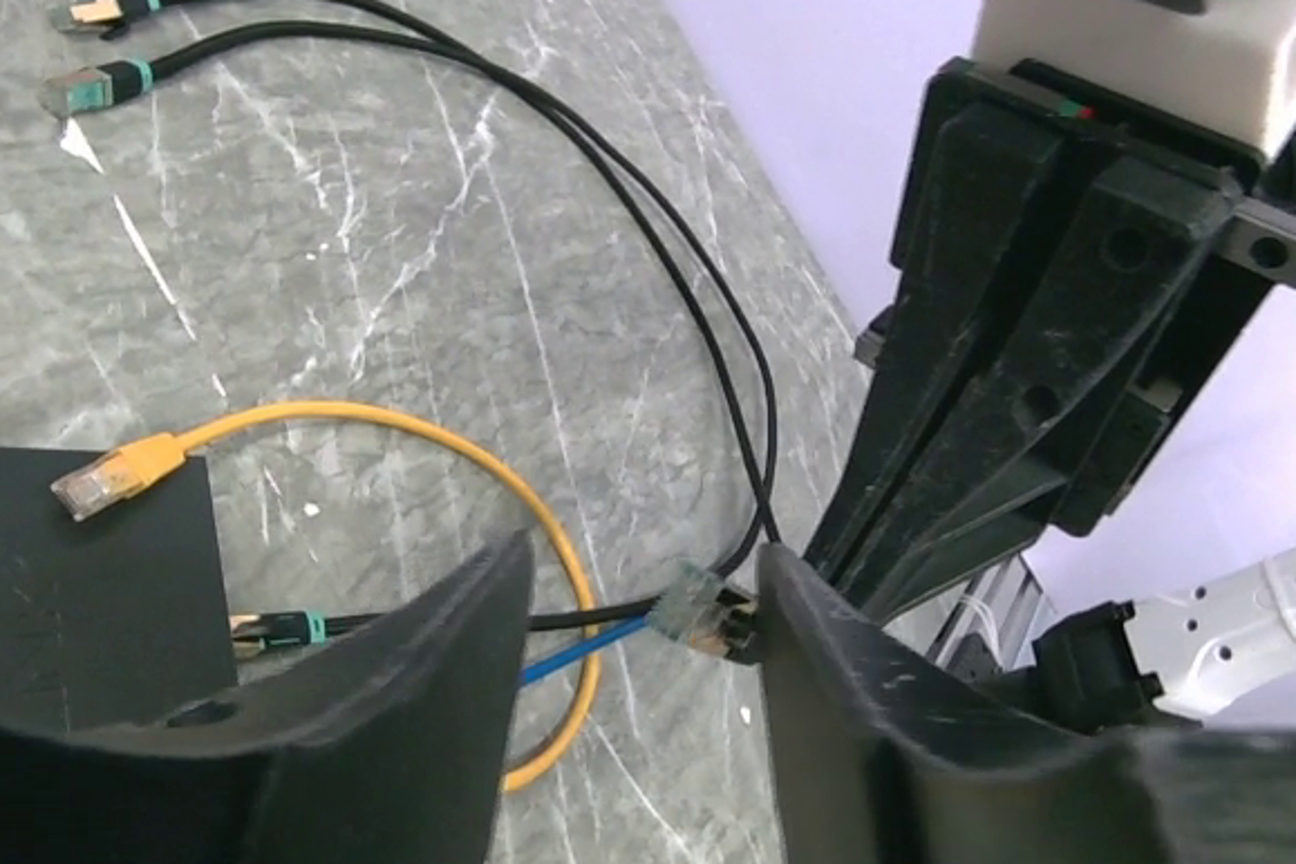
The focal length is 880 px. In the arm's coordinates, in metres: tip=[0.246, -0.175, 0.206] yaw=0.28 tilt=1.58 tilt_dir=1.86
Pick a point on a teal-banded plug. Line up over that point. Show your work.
Teal-banded plug: at (104, 86)
Spot straight below the gripper: (204, 819)
Offset right in the image ~ -0.133 m
Offset up in the image ~ 0.237 m
Image right, in the arm's axes = (cos(yaw), sin(yaw)) = (cos(0.28), sin(0.28)) = (0.961, 0.276)
Image up, in the arm's axes = (-sin(yaw), cos(yaw)) = (-0.276, 0.961)
Move = offset right * image right + offset up * image up = -0.133 * (0.961, 0.276) + 0.237 * (-0.276, 0.961) = (-0.193, 0.191) m
New position = tip + move = (0.246, -0.175) + (-0.193, 0.191) = (0.053, 0.016) m
Distance to move = sqrt((-0.193)**2 + 0.191**2) = 0.272 m
Already lined up (within 0.02 m)? 0.272 >= 0.02, so no
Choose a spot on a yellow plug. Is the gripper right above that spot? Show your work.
Yellow plug: at (144, 462)
Spot straight below the gripper: (204, 819)
Offset right in the image ~ -0.062 m
Offset up in the image ~ 0.075 m
Image right, in the arm's axes = (cos(yaw), sin(yaw)) = (cos(0.28), sin(0.28)) = (0.961, 0.276)
Image up, in the arm's axes = (-sin(yaw), cos(yaw)) = (-0.276, 0.961)
Move = offset right * image right + offset up * image up = -0.062 * (0.961, 0.276) + 0.075 * (-0.276, 0.961) = (-0.080, 0.055) m
New position = tip + move = (0.246, -0.175) + (-0.080, 0.055) = (0.166, -0.120) m
Distance to move = sqrt((-0.080)**2 + 0.055**2) = 0.097 m
Lined up (within 0.02 m)? 0.097 >= 0.02, so no
